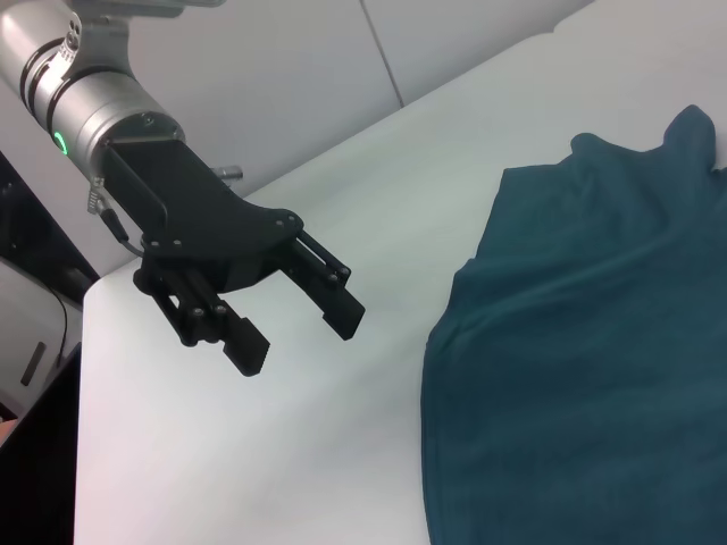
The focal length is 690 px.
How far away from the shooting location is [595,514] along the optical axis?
1.020ft

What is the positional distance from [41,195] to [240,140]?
20.8cm

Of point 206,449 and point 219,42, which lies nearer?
point 206,449

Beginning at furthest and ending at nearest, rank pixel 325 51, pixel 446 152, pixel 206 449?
pixel 325 51, pixel 446 152, pixel 206 449

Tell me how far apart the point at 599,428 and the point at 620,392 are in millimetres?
24

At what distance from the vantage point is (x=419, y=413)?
0.401 metres

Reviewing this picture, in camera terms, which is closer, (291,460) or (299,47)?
(291,460)

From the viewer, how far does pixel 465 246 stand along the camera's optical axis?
513 millimetres

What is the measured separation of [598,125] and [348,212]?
0.743 ft

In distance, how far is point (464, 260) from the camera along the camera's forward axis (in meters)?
0.501

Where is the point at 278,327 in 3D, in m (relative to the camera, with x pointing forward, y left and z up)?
(0.530, 0.071, -0.041)

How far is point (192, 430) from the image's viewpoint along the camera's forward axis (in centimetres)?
47.5

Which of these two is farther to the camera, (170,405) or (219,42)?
(219,42)

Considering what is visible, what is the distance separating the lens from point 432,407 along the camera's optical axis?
1.305 feet

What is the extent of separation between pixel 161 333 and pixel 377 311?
21.3 cm

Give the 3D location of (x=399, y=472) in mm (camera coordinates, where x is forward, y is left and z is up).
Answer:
(374, -16, -107)

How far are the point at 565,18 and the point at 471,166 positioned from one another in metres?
0.310

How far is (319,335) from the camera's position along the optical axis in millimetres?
500

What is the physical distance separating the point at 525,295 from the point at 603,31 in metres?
0.401

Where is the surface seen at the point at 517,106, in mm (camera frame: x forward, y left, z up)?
(658, -140, 161)

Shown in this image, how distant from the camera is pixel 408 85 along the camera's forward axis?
2.611 ft

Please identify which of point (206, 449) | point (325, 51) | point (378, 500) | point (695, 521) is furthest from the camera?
point (325, 51)

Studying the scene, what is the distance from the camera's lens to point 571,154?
528 millimetres
